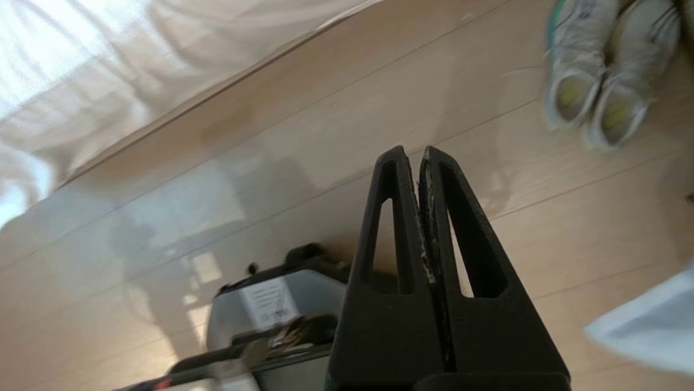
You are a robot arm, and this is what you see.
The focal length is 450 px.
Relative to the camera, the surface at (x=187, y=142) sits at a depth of 1.240 meters.
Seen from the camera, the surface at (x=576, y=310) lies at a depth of 1.029 meters.
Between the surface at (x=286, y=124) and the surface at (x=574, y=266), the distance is 0.763 meters.
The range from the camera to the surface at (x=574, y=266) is 1.001 meters.
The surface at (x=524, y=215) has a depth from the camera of 1.004 meters.
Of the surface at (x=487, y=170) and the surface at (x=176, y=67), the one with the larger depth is the surface at (x=487, y=170).
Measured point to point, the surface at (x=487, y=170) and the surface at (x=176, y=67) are 0.685 meters apart.
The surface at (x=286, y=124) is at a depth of 1.132 meters.
